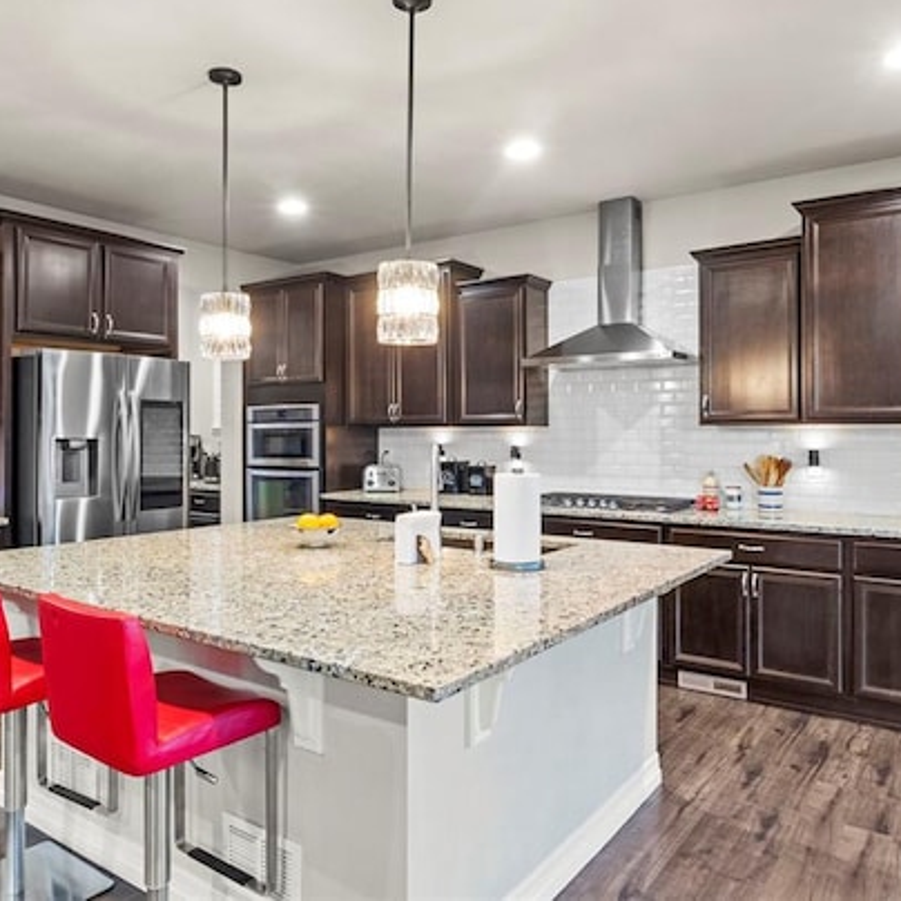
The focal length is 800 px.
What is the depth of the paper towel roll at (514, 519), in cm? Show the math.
Edges: (518, 470), (516, 569)
Actual size ≈ 30.3 cm
Size in the image = √((518 - 516)² + (569 - 470)²) = 99 px
Depth = focal length × actual size / size in the image = 800 × 30.3 / 99 = 244.8 cm
